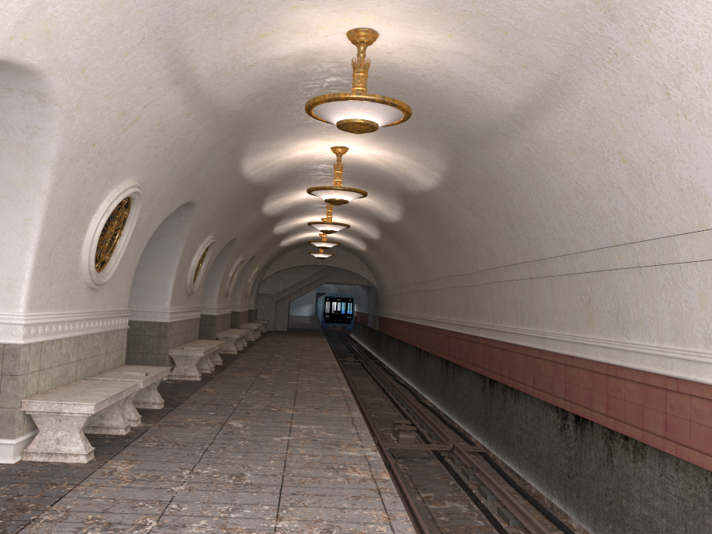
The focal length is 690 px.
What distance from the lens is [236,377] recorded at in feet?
41.4

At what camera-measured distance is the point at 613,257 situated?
7.07m

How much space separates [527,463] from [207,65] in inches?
285

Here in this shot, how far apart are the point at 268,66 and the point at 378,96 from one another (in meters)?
1.60

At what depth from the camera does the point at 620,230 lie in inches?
265

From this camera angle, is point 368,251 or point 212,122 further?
point 368,251

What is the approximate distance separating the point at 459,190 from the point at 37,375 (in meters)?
6.87

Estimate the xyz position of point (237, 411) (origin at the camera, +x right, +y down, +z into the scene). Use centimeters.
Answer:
(-152, 185, 883)

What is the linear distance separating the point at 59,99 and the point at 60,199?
1210 mm

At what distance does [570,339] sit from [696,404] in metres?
2.74

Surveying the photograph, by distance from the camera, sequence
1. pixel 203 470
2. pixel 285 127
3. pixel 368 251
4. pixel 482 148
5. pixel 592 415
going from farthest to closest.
pixel 368 251
pixel 285 127
pixel 482 148
pixel 592 415
pixel 203 470

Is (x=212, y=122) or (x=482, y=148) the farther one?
(x=482, y=148)

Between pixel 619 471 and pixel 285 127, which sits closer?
pixel 619 471

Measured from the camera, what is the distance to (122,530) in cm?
418

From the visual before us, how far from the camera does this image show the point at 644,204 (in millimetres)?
6135

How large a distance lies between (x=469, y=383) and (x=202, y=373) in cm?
529

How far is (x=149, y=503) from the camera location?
4753 mm

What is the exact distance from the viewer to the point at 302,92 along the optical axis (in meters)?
8.18

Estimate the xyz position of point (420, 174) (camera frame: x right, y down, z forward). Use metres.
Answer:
(1.09, -1.55, 11.55)

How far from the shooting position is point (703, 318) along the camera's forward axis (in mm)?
5631

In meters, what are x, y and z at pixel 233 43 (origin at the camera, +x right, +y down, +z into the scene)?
(-1.10, -2.00, 6.11)

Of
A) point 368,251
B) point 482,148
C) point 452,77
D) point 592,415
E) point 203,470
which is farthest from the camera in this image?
point 368,251

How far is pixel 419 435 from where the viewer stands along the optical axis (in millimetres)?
13845
